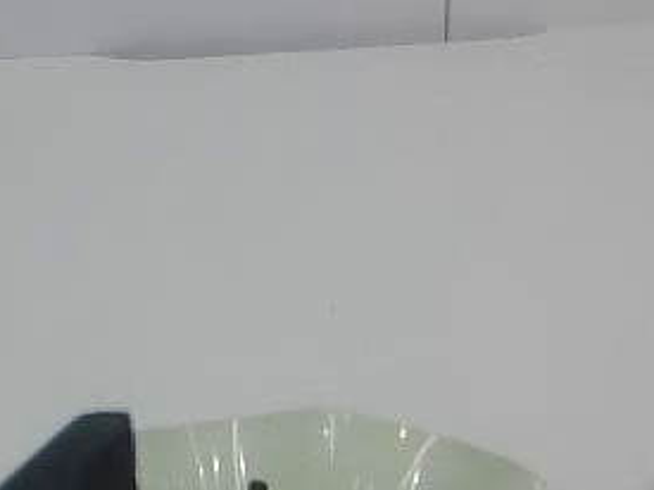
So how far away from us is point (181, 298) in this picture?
~58.3 cm.
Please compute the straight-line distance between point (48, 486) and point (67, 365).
~44.0 cm.
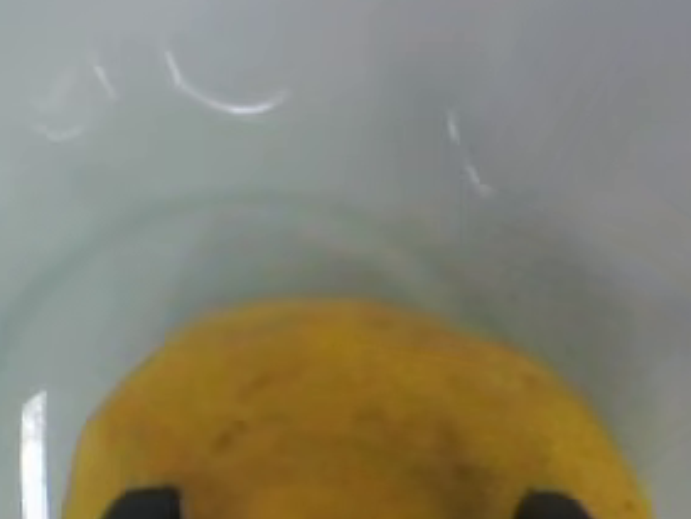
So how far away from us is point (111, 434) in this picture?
~13.2 cm.
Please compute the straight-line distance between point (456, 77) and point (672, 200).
~3.6 cm.
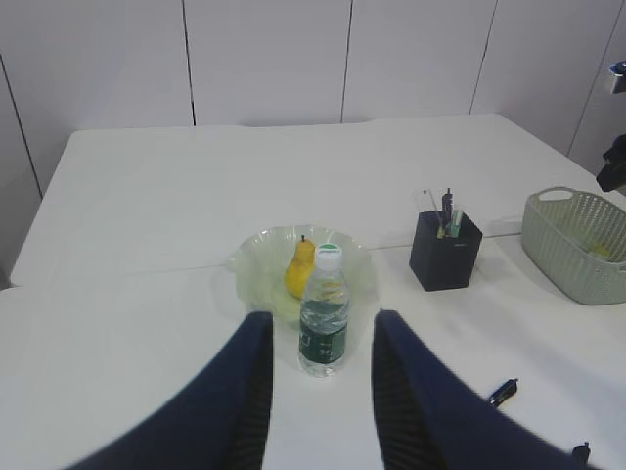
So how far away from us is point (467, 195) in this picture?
~102.7 cm.
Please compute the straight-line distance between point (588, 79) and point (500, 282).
~96.5 cm.
